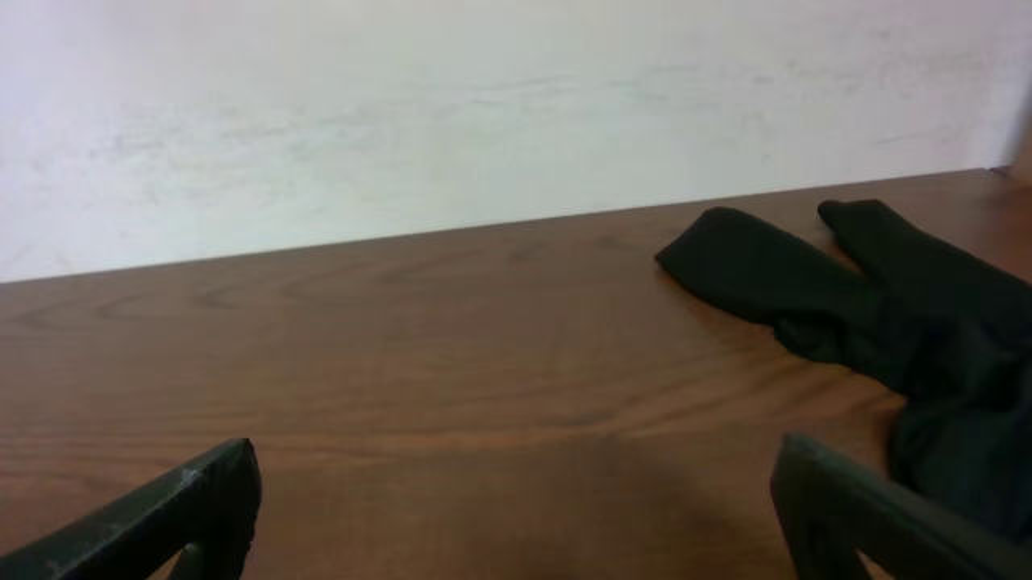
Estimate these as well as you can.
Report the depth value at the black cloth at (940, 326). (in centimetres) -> 31.4 centimetres
